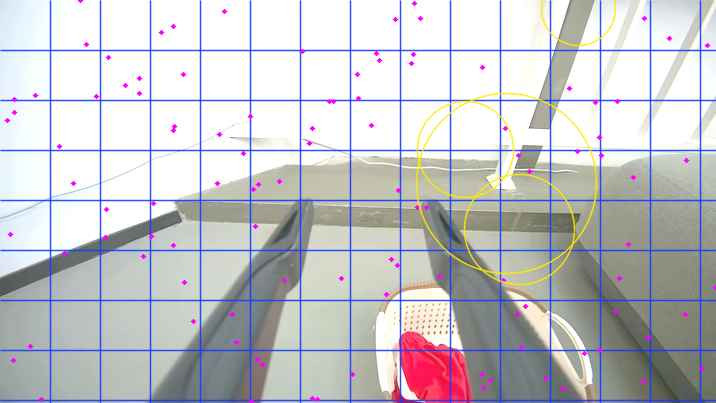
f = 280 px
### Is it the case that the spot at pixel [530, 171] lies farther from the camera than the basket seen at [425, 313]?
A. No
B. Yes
B. Yes

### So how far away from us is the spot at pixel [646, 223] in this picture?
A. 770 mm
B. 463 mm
B. 463 mm

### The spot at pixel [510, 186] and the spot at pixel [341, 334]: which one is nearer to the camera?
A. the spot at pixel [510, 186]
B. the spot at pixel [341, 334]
B. the spot at pixel [341, 334]

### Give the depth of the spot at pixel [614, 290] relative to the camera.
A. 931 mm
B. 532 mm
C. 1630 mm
B. 532 mm

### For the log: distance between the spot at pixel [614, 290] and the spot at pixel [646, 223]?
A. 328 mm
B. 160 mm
B. 160 mm

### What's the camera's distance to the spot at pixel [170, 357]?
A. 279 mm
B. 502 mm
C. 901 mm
B. 502 mm

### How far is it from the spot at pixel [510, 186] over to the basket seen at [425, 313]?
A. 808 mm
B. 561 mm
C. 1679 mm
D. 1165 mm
B. 561 mm

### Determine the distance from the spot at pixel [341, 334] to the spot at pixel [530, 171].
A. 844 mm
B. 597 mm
A. 844 mm

